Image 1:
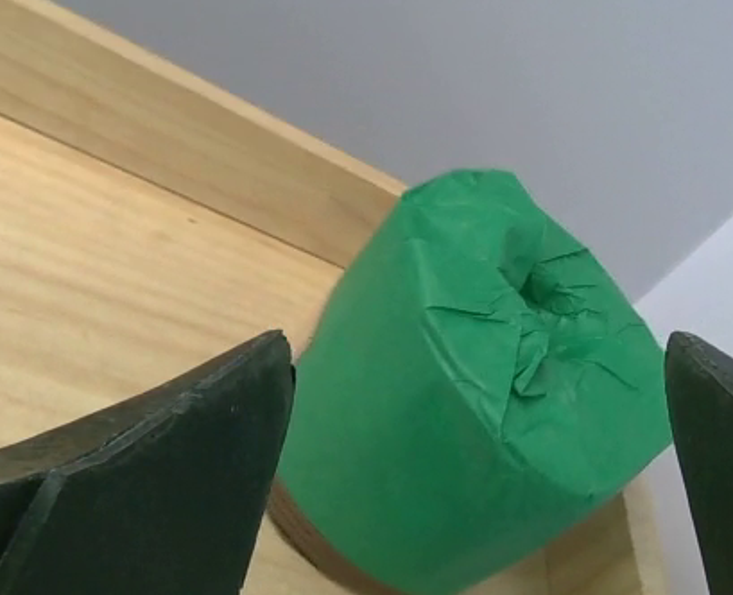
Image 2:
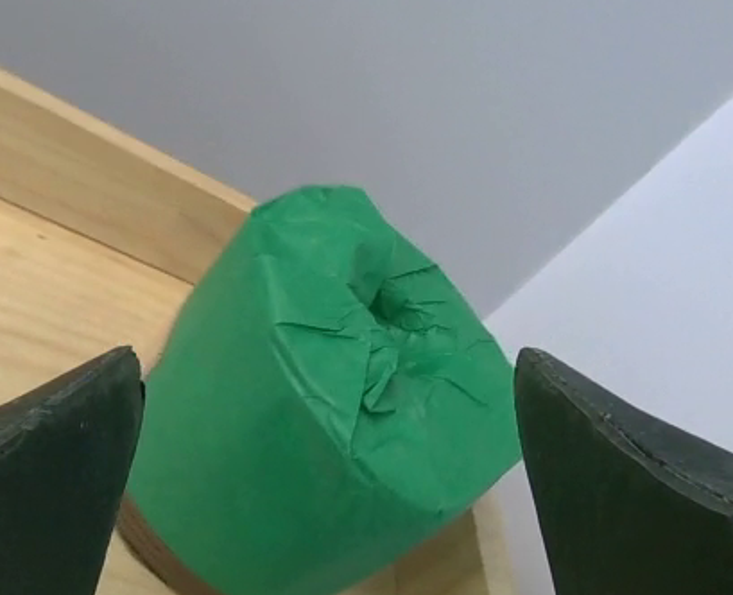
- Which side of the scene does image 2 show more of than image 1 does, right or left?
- Right.
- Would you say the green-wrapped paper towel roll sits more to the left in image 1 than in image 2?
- No.
